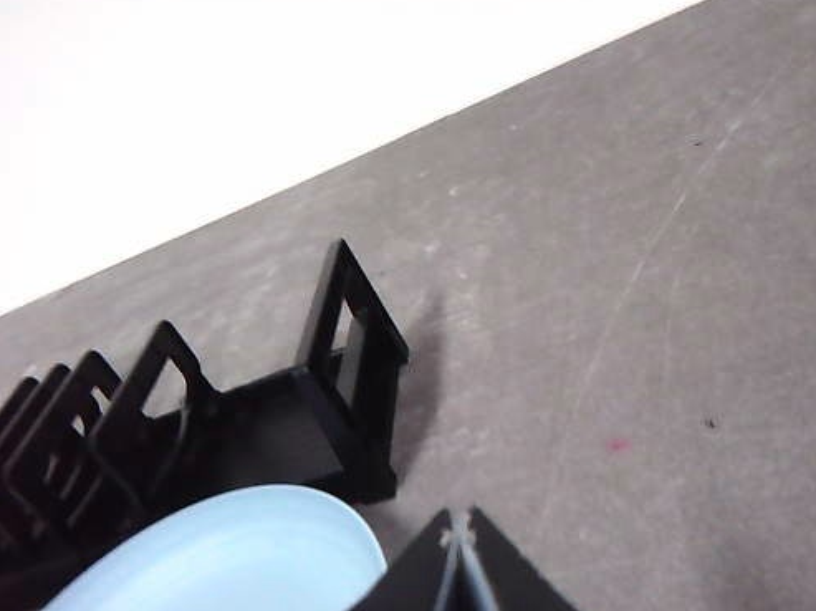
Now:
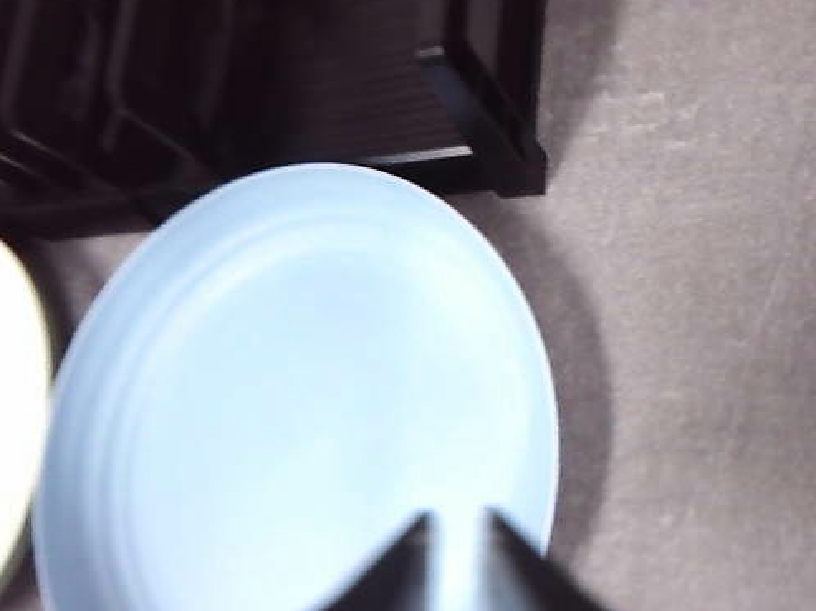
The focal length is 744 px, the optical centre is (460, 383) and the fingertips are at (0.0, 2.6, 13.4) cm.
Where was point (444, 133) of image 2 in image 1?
[323, 464]
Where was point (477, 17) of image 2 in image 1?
[341, 378]
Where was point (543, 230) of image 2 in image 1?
[393, 514]
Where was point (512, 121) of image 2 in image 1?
[366, 438]
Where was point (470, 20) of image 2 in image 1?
[338, 379]
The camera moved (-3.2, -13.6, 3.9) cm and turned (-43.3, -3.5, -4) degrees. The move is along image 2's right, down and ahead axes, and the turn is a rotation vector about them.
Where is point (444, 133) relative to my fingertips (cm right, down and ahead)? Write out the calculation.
Same point in image 1: (323, 464)
Lens distortion: small
Without the rotation = (323, 464) rotated by (43.3, 3.5, 4) degrees = (361, -188)
Parallax in y = -188 - 133 = -321 px
Pixels from centre = -188 - 383 = -571 px
Depth = (focal length * move down - pixels from centre * move ahead) / parallax = (744 * (-13.6) - (-571) * 3.9) / (-321) = (-10118.4 - (-2226.9)) / (-321) = -7891.5 / (-321) = 24.6 cm
Right of the camera = (x - centre x) * depth / focal length = (444 - 460) * 24.6 / 744 = -0.5 cm
Down from the camera = (y - centre y) * depth / focal length = (133 - 383) * 24.6 / 744 = -8.3 cm
Offset = (right, down, depth) - fingertips = (-0.5, -8.3, 24.6) - (0.0, 2.6, 13.4) = (-0.5, -10.9, 11.2) cm
Between the fingers? no
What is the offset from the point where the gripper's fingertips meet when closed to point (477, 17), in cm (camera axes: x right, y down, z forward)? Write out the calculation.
Same point in image 1: (341, 378)
Lens distortion: small
Without the rotation = (341, 378) rotated by (43.3, 3.5, 4) degrees = (380, -335)
Parallax in y = -335 - 17 = -352 px
Pixels from centre = -335 - 383 = -718 px
Depth = (focal length * move down - pixels from centre * move ahead) / parallax = (744 * (-13.6) - (-718) * 3.9) / (-352) = (-10118.4 - (-2800.2)) / (-352) = -7318.2 / (-352) = 20.8 cm
Right of the camera = (x - centre x) * depth / focal length = (477 - 460) * 20.8 / 744 = 0.5 cm
Down from the camera = (y - centre y) * depth / focal length = (17 - 383) * 20.8 / 744 = -10.2 cm
Offset = (right, down, depth) - fingertips = (0.5, -10.2, 20.8) - (0.0, 2.6, 13.4) = (0.5, -12.8, 7.4) cm
Between the fingers? no
